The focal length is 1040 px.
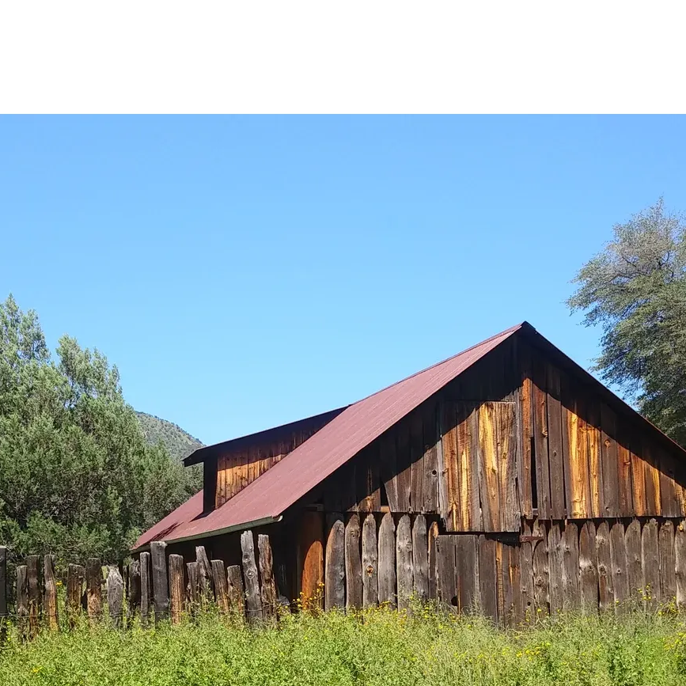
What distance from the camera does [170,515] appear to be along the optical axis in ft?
87.4

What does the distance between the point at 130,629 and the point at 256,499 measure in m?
6.16

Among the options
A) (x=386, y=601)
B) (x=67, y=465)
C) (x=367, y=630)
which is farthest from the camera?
(x=67, y=465)

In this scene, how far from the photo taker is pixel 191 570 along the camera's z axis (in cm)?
1238

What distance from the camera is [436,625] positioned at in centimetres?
1288

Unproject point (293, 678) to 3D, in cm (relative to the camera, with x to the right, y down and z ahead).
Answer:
(-43, 292, 876)

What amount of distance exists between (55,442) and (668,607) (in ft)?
50.2

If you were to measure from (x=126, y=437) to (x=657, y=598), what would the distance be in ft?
48.7

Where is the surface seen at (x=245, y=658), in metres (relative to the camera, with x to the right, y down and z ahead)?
(-0.90, 2.93, 9.35)

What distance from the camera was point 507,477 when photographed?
52.4ft

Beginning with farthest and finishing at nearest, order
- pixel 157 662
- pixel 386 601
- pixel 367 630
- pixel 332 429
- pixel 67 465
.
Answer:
pixel 67 465, pixel 332 429, pixel 386 601, pixel 367 630, pixel 157 662

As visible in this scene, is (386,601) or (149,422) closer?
(386,601)

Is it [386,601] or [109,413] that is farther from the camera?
[109,413]

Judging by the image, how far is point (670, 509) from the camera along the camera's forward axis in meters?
16.8

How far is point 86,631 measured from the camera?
11.2m

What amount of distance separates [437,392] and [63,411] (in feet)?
43.2

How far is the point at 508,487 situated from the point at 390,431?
2.05 m

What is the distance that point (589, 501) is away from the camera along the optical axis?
16321 mm

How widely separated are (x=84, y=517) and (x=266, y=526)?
1102 cm

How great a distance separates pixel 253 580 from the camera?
12.1 m

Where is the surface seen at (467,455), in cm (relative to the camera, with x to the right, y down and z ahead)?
(189, 172, 1590)

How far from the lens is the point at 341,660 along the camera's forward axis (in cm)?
943

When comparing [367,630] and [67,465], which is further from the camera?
[67,465]
